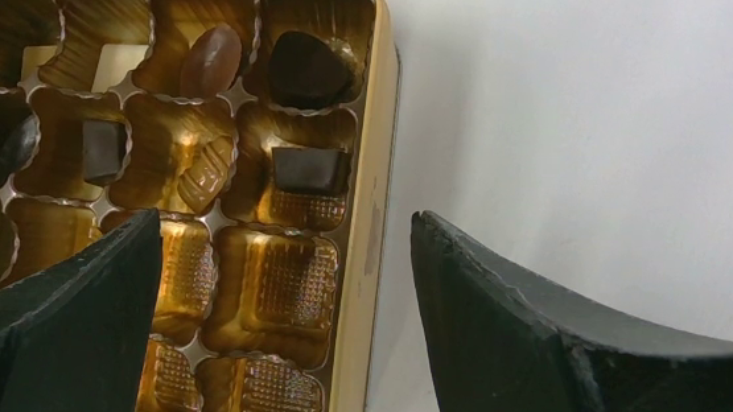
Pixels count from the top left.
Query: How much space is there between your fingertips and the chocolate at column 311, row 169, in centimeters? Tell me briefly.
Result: Approximately 6.0 cm.
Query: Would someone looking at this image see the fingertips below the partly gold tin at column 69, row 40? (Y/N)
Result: Y.
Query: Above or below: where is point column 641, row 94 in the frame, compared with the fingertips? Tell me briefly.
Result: In the frame, point column 641, row 94 is above the fingertips.
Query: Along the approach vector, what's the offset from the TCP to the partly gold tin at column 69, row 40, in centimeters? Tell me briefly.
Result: Around 10.3 cm to go.
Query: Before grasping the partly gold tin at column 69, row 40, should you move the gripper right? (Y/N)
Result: N
